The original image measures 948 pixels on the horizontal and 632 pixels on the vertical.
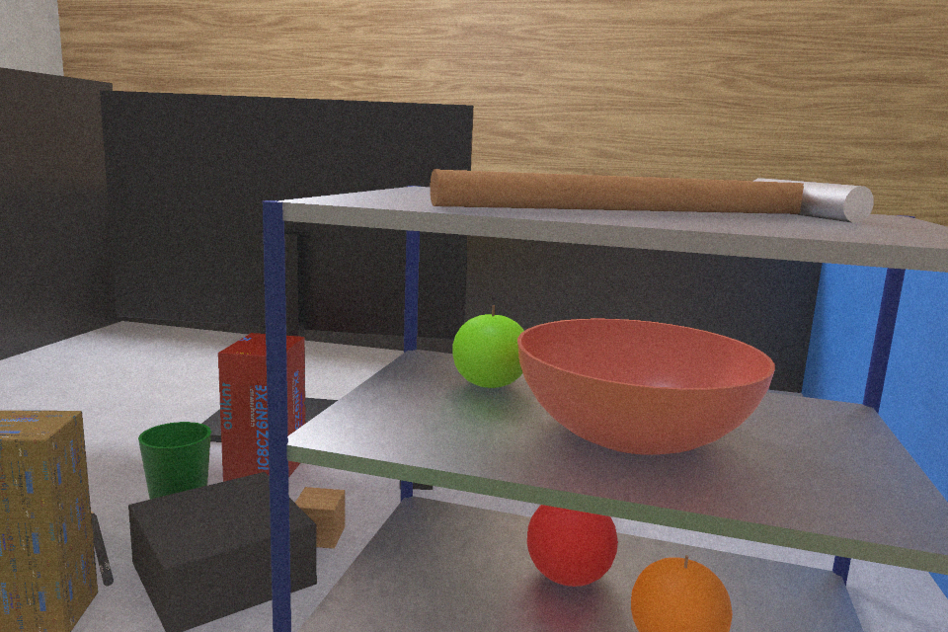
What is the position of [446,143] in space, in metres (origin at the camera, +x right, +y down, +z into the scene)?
(-0.035, -0.222, 0.910)

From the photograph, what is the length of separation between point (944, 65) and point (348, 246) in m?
2.46

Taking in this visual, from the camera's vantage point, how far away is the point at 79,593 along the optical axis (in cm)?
59.3

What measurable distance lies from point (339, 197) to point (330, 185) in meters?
0.42

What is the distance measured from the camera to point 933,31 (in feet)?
7.97

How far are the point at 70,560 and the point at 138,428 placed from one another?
437 mm

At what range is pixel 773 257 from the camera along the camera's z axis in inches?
15.57

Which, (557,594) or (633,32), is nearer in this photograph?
(557,594)

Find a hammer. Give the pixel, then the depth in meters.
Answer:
(649, 194), 0.510 meters

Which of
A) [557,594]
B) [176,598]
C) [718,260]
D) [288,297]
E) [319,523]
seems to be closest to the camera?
[176,598]

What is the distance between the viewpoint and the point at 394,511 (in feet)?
2.53

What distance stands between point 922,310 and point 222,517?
2.537 ft

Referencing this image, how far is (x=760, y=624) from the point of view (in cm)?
60.9

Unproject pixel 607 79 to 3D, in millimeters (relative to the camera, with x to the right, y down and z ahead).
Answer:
(518, -915, 2731)

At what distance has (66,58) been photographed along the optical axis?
331.7 centimetres

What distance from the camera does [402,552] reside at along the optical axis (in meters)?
0.69

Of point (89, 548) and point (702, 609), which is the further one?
point (89, 548)

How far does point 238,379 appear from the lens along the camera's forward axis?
806mm
